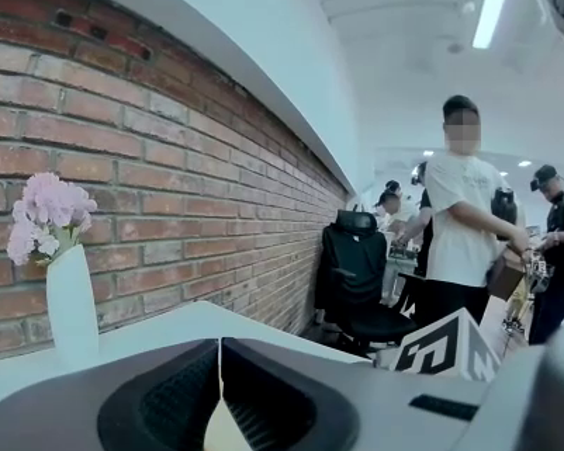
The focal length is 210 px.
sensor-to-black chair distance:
1.5 metres
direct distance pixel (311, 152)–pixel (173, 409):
1.4 metres
